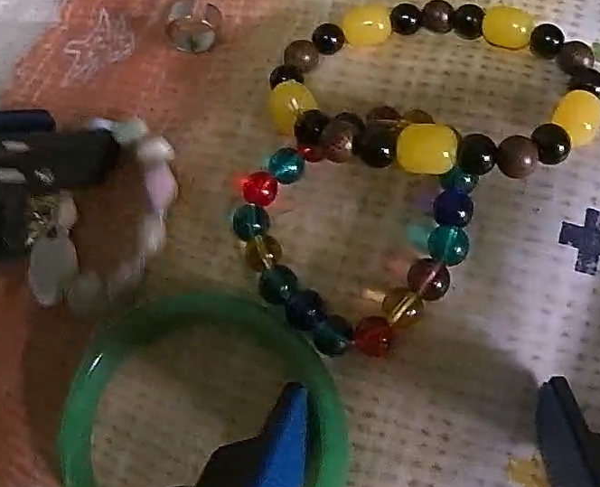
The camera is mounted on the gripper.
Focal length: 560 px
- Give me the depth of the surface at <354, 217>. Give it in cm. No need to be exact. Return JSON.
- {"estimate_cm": 14}
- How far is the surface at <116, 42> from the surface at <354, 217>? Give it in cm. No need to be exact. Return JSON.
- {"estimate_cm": 13}
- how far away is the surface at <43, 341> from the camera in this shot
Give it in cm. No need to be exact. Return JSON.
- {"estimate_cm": 15}
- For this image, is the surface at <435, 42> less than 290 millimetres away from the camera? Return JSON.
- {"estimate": true}
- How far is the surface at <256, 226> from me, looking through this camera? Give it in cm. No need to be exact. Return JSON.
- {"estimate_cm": 14}
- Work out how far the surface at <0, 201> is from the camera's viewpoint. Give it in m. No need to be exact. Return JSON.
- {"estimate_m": 0.10}
